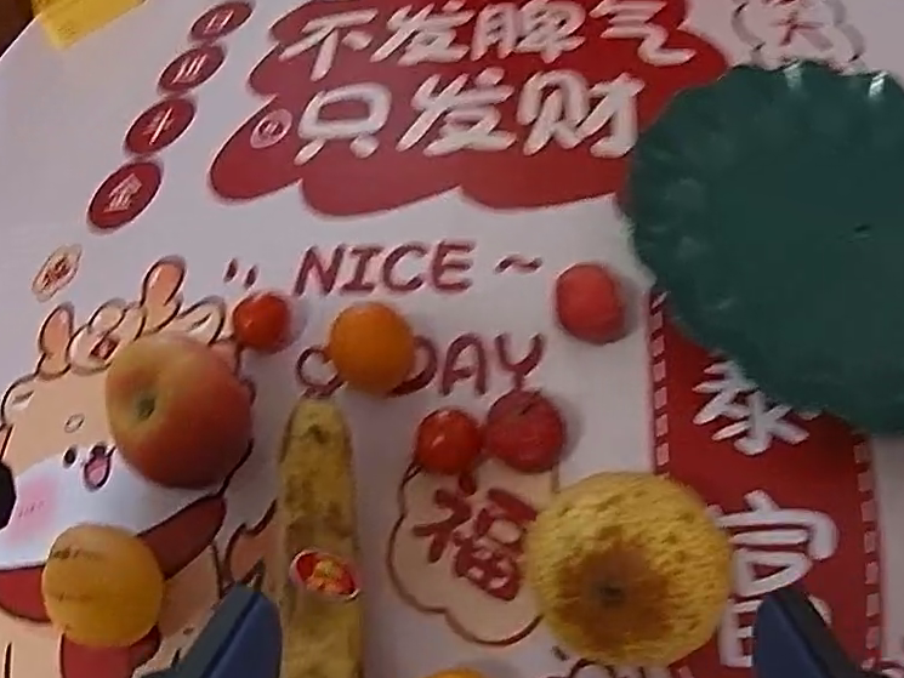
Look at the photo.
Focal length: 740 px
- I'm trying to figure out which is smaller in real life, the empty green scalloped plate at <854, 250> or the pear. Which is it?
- The pear.
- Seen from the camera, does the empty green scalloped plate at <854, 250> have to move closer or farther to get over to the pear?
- Closer.
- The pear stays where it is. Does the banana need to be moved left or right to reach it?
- Right.
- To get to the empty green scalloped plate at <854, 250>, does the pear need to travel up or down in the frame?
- Up.
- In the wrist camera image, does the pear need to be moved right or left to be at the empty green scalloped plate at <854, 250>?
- Right.
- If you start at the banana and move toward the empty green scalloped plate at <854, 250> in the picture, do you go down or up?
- Up.
